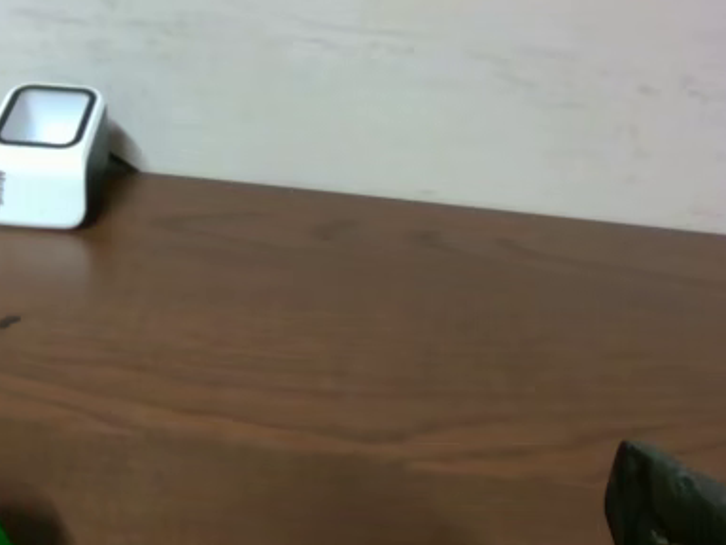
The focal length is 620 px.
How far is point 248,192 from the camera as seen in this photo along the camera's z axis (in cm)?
59.1

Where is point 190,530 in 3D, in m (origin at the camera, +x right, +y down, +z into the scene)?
(-0.078, 0.116, 0.267)

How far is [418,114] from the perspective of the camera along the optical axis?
584 millimetres

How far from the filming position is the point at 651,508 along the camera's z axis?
9.0 centimetres

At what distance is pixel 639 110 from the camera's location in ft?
1.94

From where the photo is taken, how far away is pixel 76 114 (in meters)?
0.50

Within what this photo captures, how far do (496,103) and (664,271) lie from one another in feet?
0.68

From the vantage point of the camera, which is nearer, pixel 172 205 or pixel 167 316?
pixel 167 316

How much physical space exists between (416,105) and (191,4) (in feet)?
0.73

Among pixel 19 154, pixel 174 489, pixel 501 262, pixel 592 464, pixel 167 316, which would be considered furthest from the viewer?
pixel 501 262

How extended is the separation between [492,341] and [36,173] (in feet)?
1.19

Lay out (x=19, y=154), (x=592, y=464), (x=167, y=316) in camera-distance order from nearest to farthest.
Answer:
(x=592, y=464) < (x=167, y=316) < (x=19, y=154)

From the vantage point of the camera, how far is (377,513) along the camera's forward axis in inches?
11.58

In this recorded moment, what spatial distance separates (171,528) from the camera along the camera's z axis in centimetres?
26.6

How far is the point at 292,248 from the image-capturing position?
1.667 feet

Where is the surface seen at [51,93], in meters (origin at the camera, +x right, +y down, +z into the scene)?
(-0.271, -0.156, 0.505)

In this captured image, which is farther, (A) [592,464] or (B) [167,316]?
(B) [167,316]

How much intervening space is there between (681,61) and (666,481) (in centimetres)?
57.7

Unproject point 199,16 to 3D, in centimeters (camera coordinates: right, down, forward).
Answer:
(-14.6, -22.8, 53.1)

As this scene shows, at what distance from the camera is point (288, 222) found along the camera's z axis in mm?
549

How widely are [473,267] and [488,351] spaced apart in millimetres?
115

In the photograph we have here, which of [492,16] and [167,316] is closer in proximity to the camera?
[167,316]

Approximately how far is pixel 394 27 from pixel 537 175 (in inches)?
7.88
